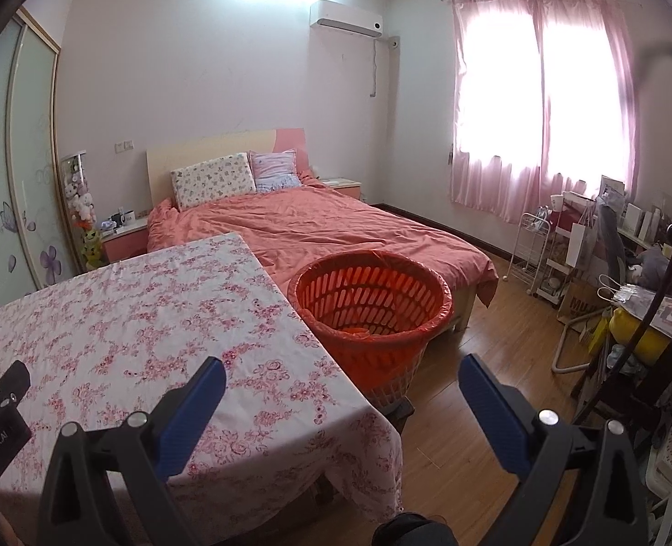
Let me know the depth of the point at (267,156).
233.6 cm.
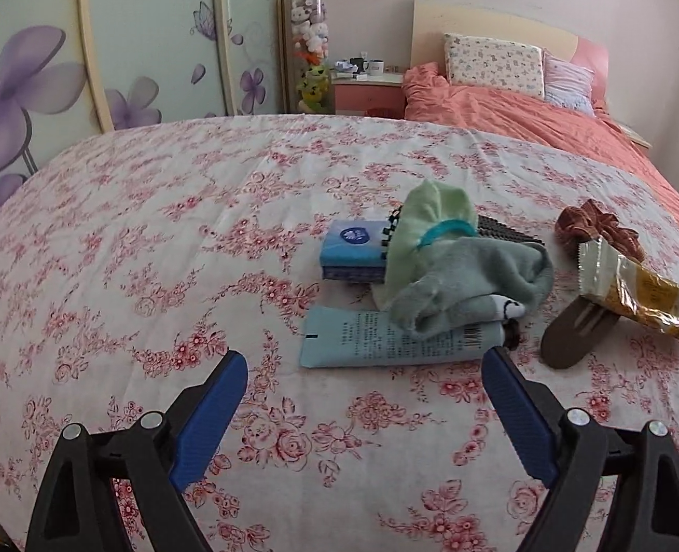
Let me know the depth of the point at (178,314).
18.8 cm.
